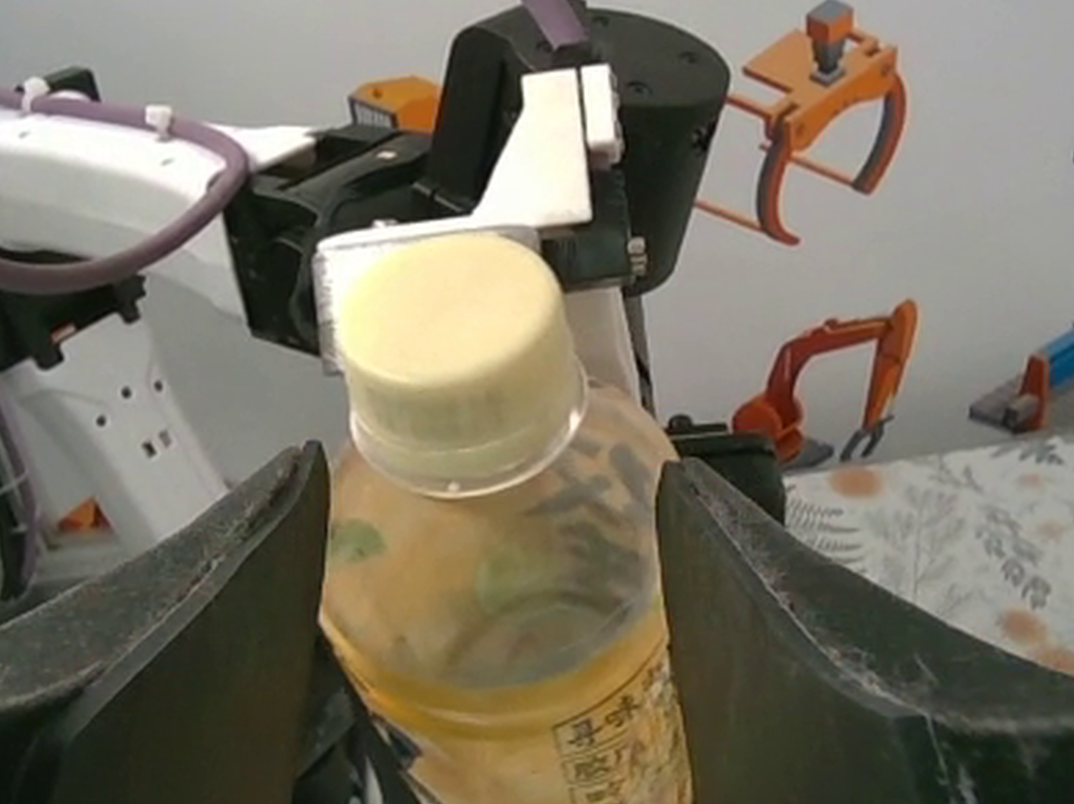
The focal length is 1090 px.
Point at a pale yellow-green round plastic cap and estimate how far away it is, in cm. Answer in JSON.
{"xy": [464, 375], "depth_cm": 12.6}
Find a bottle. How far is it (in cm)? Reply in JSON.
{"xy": [494, 629], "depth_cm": 14.8}
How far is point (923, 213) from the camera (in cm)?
84.6
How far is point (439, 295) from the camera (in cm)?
13.6
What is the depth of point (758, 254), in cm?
85.1
